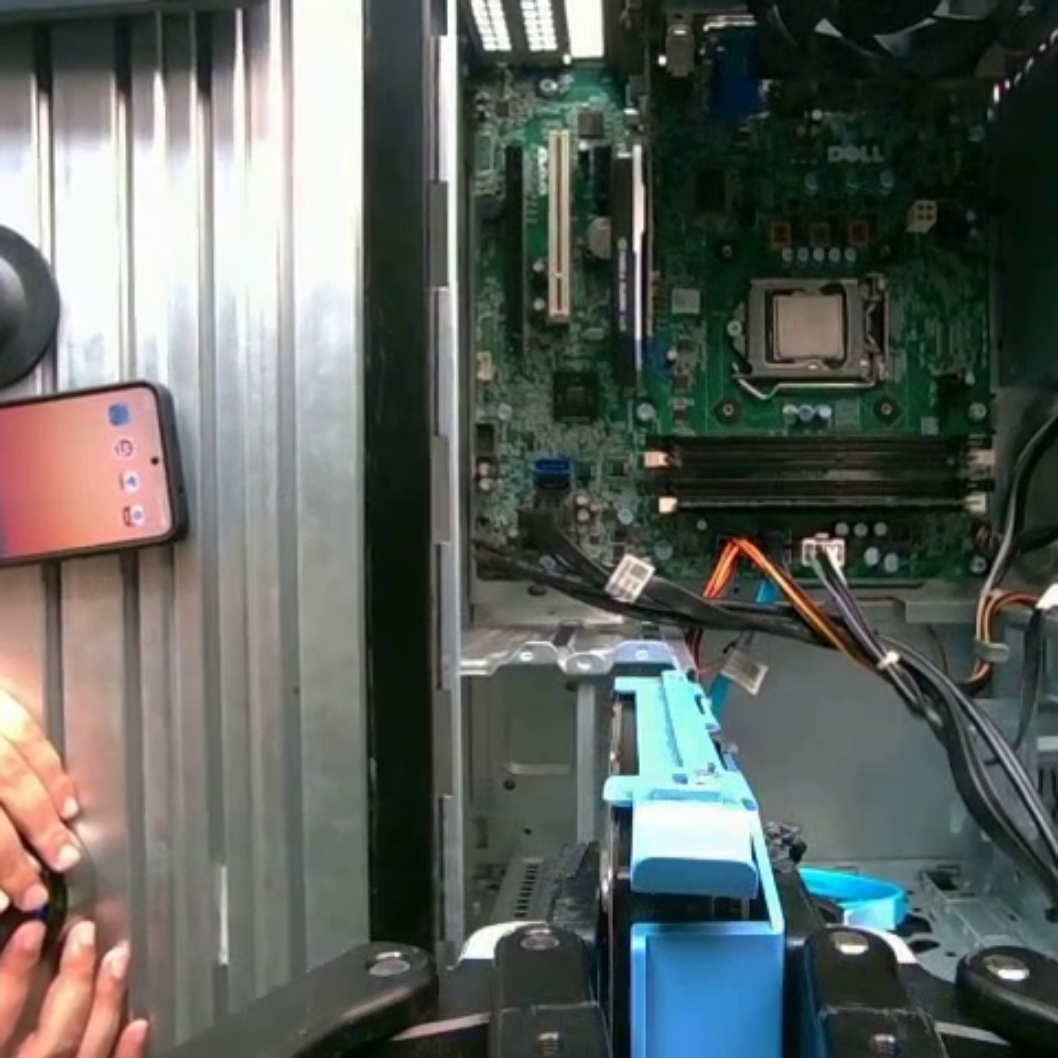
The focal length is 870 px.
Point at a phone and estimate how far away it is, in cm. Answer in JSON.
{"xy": [62, 474], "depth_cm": 41.6}
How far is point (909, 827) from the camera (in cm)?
43.1
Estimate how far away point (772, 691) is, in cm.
43.1
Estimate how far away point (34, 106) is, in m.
0.430
